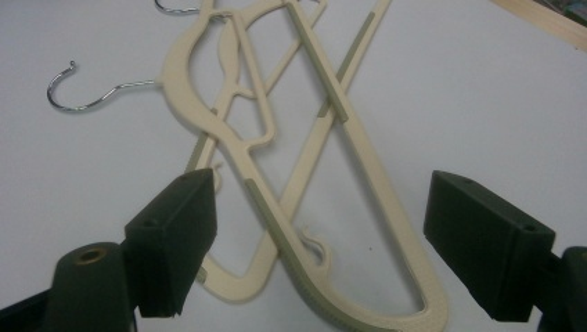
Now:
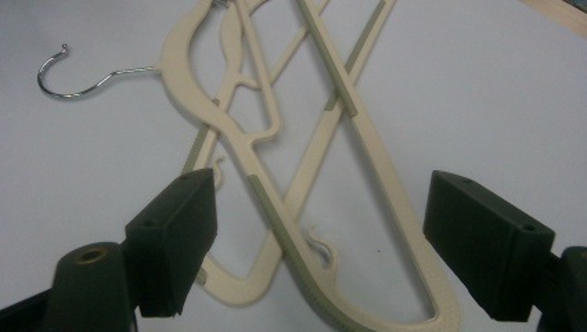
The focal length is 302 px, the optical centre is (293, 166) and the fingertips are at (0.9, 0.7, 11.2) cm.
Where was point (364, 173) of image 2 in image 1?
[355, 175]
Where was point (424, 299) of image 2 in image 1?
[414, 293]
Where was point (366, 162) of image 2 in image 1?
[357, 165]
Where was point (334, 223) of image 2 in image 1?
[327, 223]
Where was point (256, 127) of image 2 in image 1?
[252, 134]
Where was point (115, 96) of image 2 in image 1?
[119, 108]
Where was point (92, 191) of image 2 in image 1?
[96, 197]
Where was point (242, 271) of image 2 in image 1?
[240, 270]
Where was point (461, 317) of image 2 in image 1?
[450, 309]
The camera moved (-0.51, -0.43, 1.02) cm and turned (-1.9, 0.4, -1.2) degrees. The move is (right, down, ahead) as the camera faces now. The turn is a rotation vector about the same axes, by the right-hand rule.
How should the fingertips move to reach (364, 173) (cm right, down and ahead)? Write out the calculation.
In image 1: (355, 175)
Lens distortion: small
Without the rotation = (355, 175) rotated by (1.9, -0.4, 1.2) degrees = (353, 166)
Parallax in x = 353 - 364 = -11 px
Pixels from centre = 353 - 293 = 60 px
Depth = (focal length × move right - pixels from centre × move ahead) / parallax = (302 × (-0.51) - 60 × 1.02) / (-11) = (-154.02 - 61.2) / (-11) = -215.22 / (-11) = 19.6 cm
Right of the camera = (x - centre x) × depth / focal length = (364 - 293) × 19.6 / 302 = 4.6 cm
Down from the camera = (y - centre y) × depth / focal length = (173 - 166) × 19.6 / 302 = 0.5 cm
Offset = (right, down, depth) - fingertips = (4.6, 0.5, 19.6) - (0.9, 0.7, 11.2) = (3.7, -0.2, 8.4) cm
Between the fingers? no
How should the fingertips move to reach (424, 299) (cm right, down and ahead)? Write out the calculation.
In image 1: (414, 293)
Lens distortion: small
Without the rotation = (414, 293) rotated by (1.9, -0.4, 1.2) degrees = (407, 283)
Parallax in x = 407 - 424 = -17 px
Pixels from centre = 407 - 293 = 114 px
Depth = (focal length × move right - pixels from centre × move ahead) / parallax = (302 × (-0.51) - 114 × 1.02) / (-17) = (-154.02 - 116.28) / (-17) = -270.3 / (-17) = 15.9 cm
Right of the camera = (x - centre x) × depth / focal length = (424 - 293) × 15.9 / 302 = 6.9 cm
Down from the camera = (y - centre y) × depth / focal length = (299 - 166) × 15.9 / 302 = 7.0 cm
Offset = (right, down, depth) - fingertips = (6.9, 7.0, 15.9) - (0.9, 0.7, 11.2) = (6.0, 6.3, 4.7) cm
Between the fingers? no
